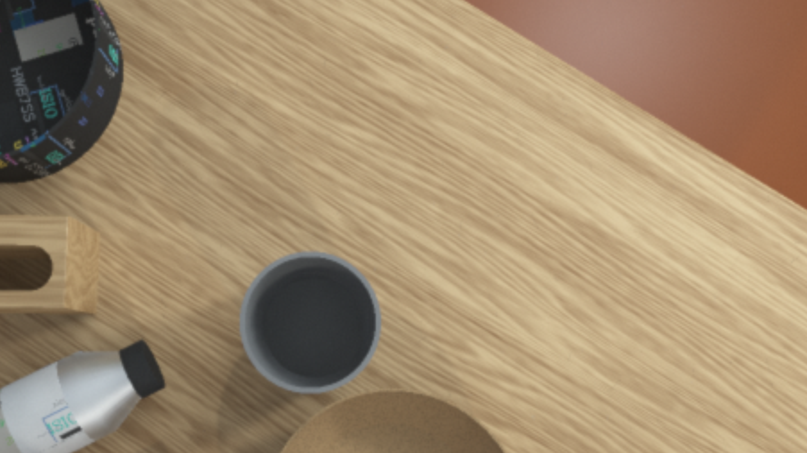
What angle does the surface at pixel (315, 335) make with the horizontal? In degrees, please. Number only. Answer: 0
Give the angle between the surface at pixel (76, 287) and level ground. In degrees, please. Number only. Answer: 90
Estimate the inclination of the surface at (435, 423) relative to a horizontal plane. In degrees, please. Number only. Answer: 48
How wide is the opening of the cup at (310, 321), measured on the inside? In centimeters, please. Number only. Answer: 6.5
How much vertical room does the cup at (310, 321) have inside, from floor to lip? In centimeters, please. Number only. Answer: 8.0
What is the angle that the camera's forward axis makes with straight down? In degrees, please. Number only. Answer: 9
